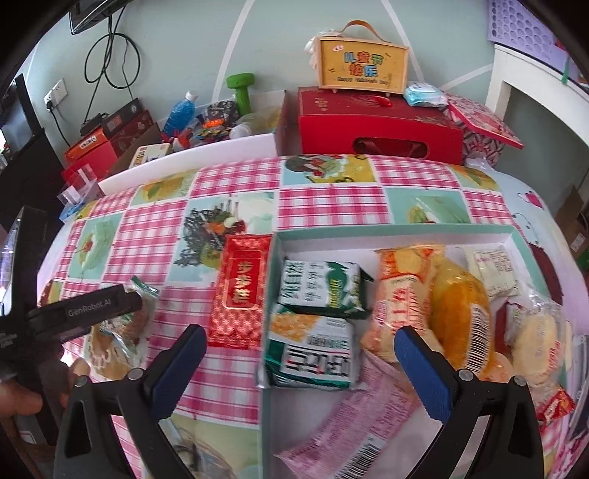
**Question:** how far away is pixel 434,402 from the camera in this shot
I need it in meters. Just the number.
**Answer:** 0.061

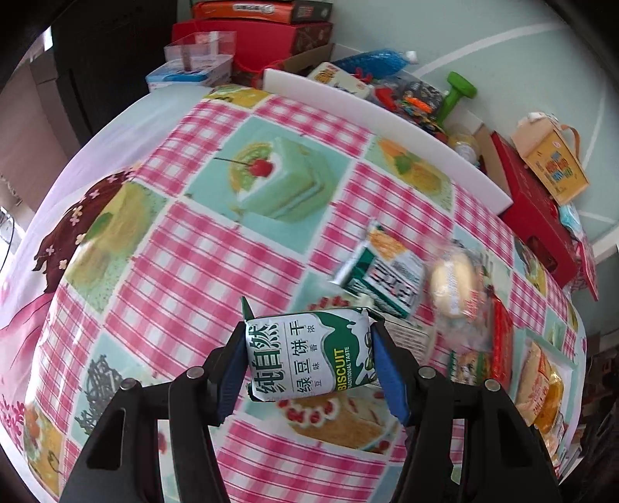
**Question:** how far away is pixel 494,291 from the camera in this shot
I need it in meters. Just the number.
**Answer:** 0.216

